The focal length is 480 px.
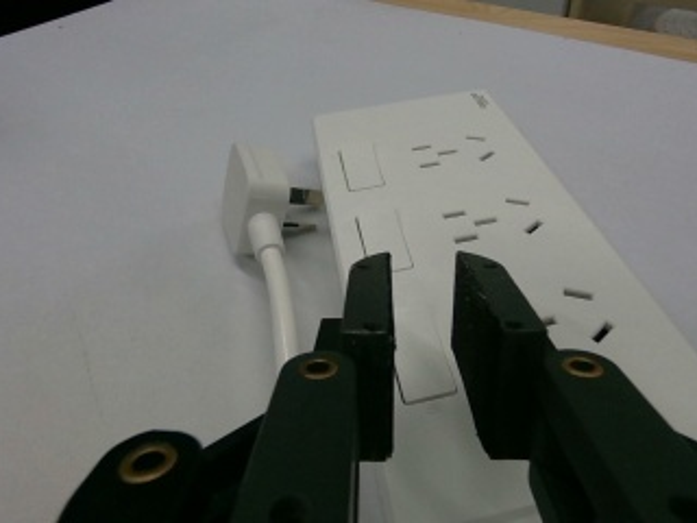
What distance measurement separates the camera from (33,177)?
255mm

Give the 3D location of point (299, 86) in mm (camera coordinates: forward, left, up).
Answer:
(300, 30, 110)

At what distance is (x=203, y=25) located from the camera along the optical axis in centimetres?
39.9

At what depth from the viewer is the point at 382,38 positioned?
342 mm

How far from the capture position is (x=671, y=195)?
19.3cm

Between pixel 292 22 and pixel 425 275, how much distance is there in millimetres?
318

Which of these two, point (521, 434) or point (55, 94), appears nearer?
point (521, 434)

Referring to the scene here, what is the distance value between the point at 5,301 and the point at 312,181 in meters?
0.131

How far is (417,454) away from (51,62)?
0.408 meters

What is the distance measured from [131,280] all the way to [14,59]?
0.305 metres

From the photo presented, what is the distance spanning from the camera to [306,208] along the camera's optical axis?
0.678 ft

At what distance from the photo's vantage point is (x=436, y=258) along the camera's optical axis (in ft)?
0.482

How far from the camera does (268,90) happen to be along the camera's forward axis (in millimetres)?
300

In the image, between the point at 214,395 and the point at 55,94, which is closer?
the point at 214,395

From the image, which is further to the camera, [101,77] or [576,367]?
[101,77]

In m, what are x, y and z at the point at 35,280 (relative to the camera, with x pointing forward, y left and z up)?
(0.198, 0.125, -0.007)

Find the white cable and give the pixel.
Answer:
[275,295]

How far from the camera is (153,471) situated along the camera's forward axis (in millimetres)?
57
